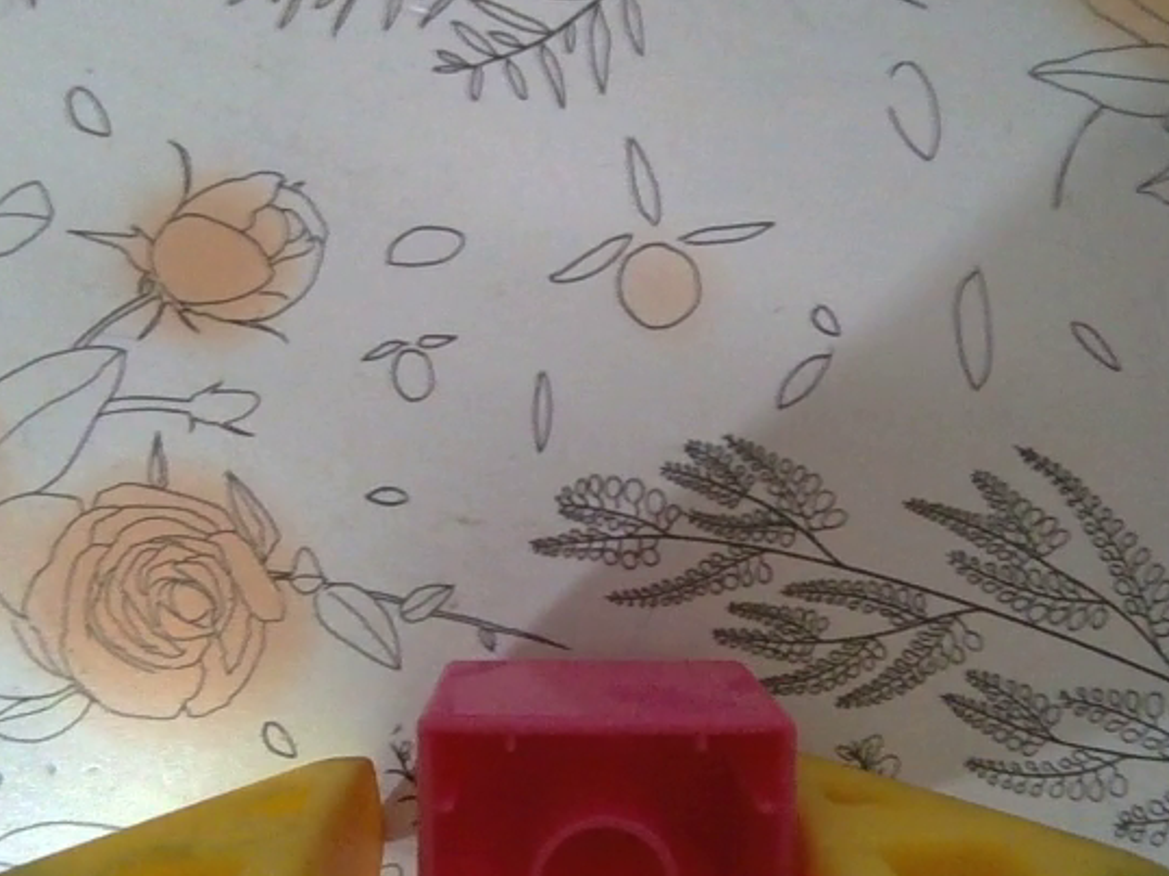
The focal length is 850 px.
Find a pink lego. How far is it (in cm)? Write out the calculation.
Location: (607, 790)
Edges: (420, 828), (796, 828)
Span in pixels = 796 - 420 = 376 px
Actual span ~ 3.2 cm
Depth = focal length * actual span / span in pixels = 850 * 3.2 / 376 = 7.2 cm
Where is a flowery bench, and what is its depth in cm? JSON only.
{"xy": [763, 148], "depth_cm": 9.2}
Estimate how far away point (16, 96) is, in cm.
9.2
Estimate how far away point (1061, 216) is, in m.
0.092
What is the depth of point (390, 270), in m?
0.092
